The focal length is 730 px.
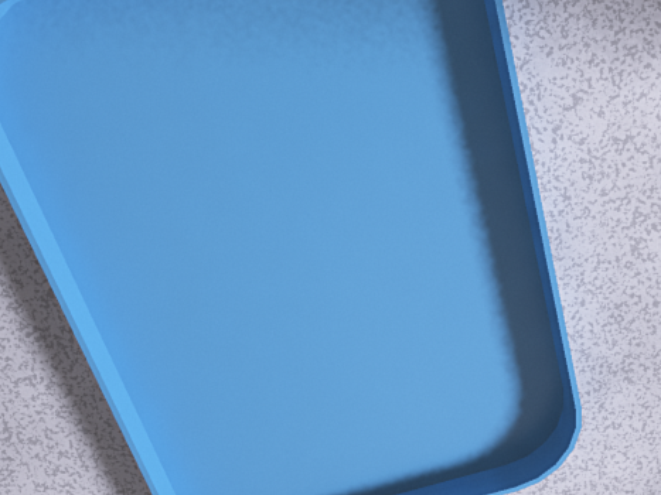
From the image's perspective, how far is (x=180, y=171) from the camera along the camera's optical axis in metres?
0.283

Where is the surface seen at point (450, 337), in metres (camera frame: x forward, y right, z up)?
(0.313, 0.052, -0.038)

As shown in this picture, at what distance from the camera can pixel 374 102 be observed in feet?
0.907

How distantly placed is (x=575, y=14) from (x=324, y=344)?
16.2 centimetres

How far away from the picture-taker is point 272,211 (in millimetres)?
290

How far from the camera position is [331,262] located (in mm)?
298

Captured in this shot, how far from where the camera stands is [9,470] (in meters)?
0.331

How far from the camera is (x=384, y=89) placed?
275 millimetres

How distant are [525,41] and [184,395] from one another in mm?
200

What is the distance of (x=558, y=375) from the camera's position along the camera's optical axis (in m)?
0.322

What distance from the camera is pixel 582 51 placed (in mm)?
276

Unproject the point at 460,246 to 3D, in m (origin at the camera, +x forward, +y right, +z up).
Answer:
(0.298, 0.053, 0.000)
